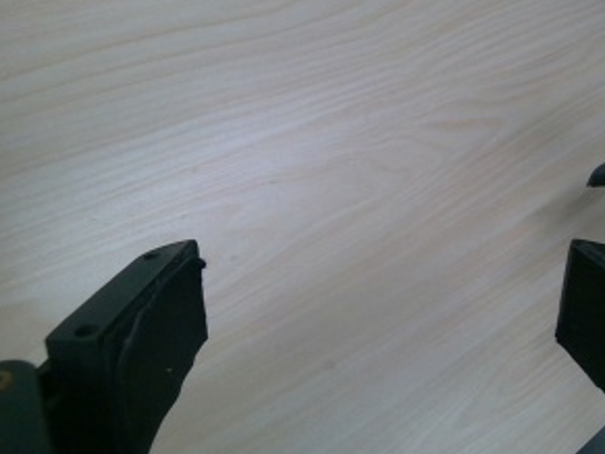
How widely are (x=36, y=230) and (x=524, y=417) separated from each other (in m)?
0.32

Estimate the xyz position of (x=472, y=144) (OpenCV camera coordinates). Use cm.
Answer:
(12.5, -6.0, 32.2)

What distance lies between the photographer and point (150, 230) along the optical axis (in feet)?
0.83

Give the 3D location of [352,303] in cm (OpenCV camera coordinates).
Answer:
(3.1, 4.7, 27.8)

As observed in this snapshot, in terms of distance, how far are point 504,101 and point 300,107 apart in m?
0.17

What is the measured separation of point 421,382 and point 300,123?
0.18 m

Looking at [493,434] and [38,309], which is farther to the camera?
[493,434]

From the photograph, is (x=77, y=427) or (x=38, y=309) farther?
(x=38, y=309)

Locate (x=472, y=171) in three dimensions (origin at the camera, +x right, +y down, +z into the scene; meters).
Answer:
(0.123, -0.040, 0.319)

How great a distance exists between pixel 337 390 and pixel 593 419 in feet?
0.67

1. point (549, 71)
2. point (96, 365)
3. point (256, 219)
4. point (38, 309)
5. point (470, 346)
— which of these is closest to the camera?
point (96, 365)

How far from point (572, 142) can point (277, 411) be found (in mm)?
305

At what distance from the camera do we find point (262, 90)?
0.931 feet

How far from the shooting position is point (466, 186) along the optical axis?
1.034 ft

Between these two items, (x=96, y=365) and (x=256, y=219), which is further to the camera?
(x=256, y=219)

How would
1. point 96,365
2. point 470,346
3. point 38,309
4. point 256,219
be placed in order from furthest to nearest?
point 470,346, point 256,219, point 38,309, point 96,365

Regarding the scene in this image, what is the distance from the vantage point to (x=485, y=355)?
29.8 cm

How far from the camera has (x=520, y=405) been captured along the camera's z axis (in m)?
0.30

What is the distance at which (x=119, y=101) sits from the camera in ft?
0.85

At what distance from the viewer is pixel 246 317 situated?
10.20 inches

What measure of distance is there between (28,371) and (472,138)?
317 millimetres

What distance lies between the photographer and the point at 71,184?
0.808 feet

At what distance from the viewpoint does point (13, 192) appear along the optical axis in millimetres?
238
